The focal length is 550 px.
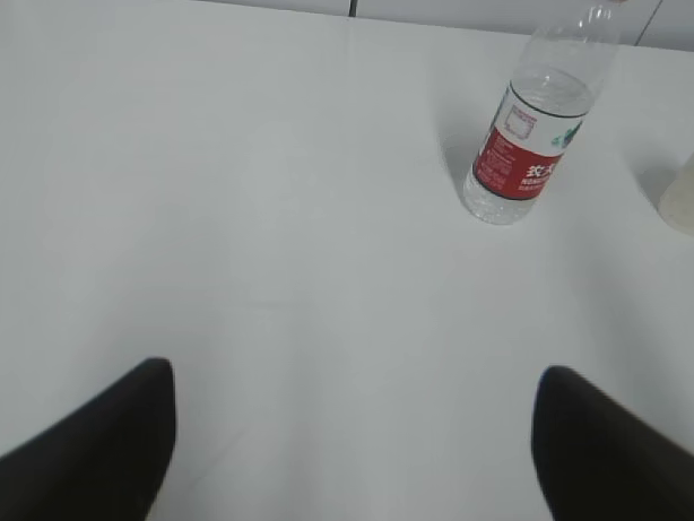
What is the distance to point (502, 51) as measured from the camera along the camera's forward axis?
0.67m

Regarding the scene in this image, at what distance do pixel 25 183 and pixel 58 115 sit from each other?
3.31 inches

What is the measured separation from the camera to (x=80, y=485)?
0.08 meters

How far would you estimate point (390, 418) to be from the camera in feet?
1.14

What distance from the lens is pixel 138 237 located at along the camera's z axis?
407 millimetres

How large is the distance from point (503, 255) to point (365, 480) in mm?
216

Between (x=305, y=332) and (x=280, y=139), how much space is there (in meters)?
0.20

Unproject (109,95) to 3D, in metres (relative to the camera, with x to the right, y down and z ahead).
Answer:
(-0.215, -0.149, 0.503)

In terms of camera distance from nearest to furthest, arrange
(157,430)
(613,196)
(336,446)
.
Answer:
(157,430) < (336,446) < (613,196)

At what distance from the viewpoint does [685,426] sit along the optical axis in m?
0.37

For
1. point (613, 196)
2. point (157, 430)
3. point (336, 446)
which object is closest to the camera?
point (157, 430)

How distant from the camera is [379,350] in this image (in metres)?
0.38

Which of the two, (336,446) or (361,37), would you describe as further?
(361,37)

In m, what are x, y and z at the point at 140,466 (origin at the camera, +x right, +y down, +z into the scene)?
(-0.037, 0.037, 0.103)

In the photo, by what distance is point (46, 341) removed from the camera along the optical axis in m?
0.35

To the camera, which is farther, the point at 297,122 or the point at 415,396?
the point at 297,122

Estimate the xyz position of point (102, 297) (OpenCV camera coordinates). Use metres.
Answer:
(-0.162, 0.024, 0.372)

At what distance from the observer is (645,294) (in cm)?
44.3

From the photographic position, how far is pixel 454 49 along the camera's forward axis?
655 mm

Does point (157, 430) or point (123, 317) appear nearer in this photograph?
point (157, 430)

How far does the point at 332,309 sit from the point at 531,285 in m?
0.16

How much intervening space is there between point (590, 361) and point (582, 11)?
0.23m

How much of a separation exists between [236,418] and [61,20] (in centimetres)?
46.7
